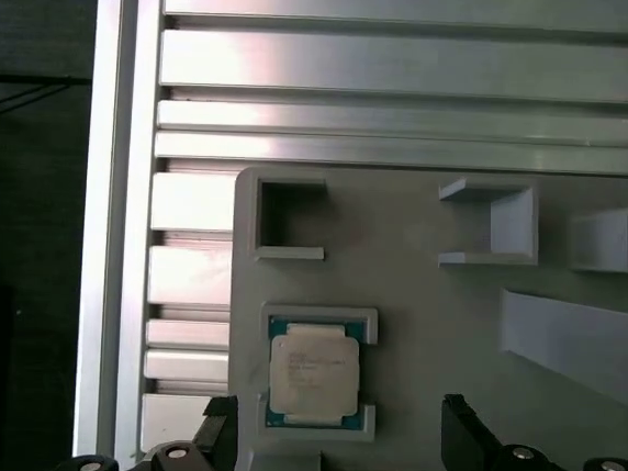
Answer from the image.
the point at 552,341 camera distance: 182 mm
the point at 358,195 / the point at 150,299 distance: 125 mm
the point at 150,299 depth (from camera): 235 mm
the point at 313,59 distance to camera: 239 mm
range to the point at 278,157: 238 mm
dist the point at 313,59 to the point at 552,341: 183 mm
the point at 483,324 observed depth: 226 mm
depth reading for the point at 147,231: 237 mm
